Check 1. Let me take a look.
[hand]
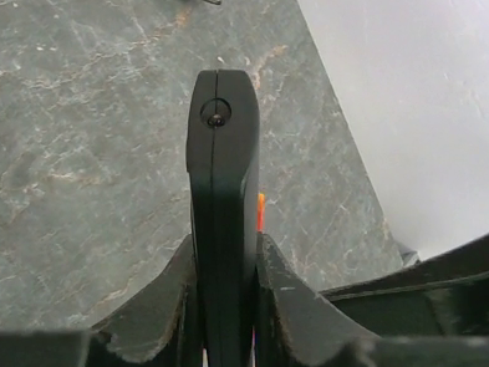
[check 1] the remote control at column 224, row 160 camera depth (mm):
85
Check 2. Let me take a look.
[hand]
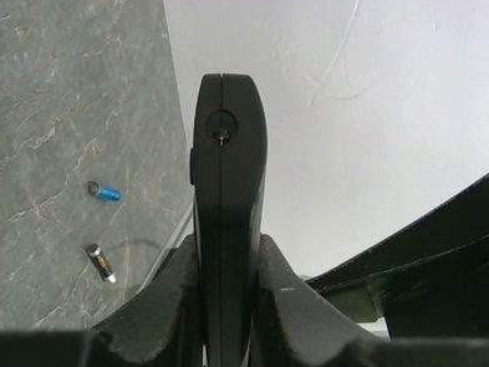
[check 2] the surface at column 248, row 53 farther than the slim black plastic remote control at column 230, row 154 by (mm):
613
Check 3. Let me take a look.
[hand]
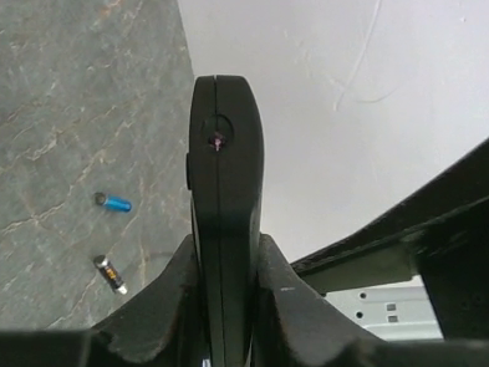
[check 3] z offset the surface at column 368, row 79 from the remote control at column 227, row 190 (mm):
597
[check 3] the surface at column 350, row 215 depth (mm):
754
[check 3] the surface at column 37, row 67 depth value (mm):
342
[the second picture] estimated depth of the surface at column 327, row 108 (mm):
724
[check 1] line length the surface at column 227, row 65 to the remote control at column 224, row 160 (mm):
436
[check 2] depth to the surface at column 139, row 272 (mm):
487
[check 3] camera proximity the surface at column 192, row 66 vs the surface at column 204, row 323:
surface at column 204, row 323
